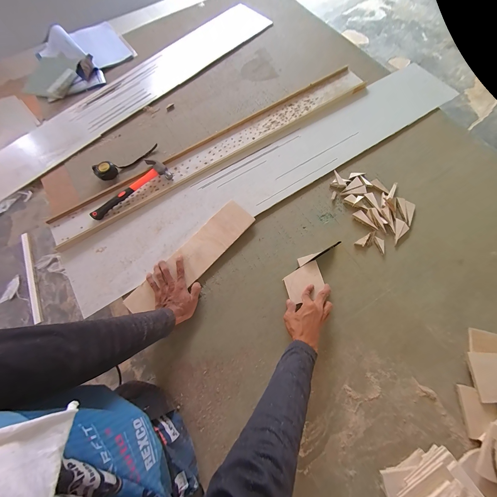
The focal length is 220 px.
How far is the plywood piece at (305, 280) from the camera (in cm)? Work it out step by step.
Endpoints: (286, 290), (322, 277)
Real size ≈ 10.3 cm
Size in pixels = √((322 − 286)² + (290 − 277)²) = 38 px
Depth = focal length × real size / size in pixels = 220 × 10.3 / 38 = 59.6 cm
